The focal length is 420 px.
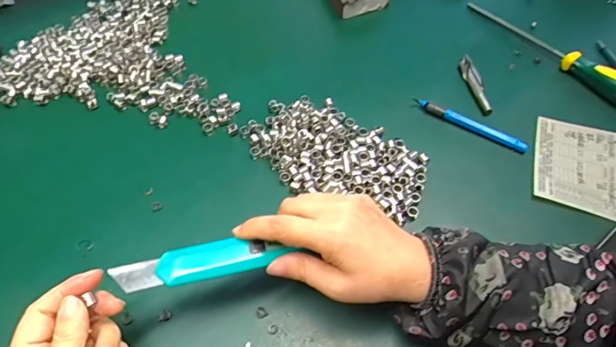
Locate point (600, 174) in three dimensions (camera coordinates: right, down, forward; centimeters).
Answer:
(29.7, 0.1, 40.9)

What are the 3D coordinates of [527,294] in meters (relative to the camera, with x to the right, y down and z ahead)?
(0.153, 0.084, 0.282)

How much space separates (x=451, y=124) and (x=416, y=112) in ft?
0.135

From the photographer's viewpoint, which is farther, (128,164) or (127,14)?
(127,14)

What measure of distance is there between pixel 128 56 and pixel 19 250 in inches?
9.18

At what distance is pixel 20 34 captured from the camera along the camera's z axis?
520mm

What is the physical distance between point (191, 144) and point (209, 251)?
170 mm

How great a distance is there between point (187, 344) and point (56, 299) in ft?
0.328

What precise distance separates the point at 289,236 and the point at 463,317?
0.417 ft

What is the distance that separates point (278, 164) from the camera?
0.410 metres

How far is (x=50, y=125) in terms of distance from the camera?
446mm

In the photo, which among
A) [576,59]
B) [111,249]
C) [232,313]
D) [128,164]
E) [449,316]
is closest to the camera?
[449,316]

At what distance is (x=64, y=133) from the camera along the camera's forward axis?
0.439 metres

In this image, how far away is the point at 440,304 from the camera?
27.9 cm

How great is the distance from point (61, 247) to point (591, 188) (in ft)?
1.630

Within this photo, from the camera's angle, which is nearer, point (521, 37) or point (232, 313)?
point (232, 313)

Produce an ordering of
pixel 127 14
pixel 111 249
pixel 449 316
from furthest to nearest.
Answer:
1. pixel 127 14
2. pixel 111 249
3. pixel 449 316

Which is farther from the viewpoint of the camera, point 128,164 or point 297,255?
point 128,164

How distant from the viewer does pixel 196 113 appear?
452 millimetres

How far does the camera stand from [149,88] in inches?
18.42

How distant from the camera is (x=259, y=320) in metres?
0.335

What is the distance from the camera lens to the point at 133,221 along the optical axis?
1.267 ft

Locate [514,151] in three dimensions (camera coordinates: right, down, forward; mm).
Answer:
(215, -22, 424)
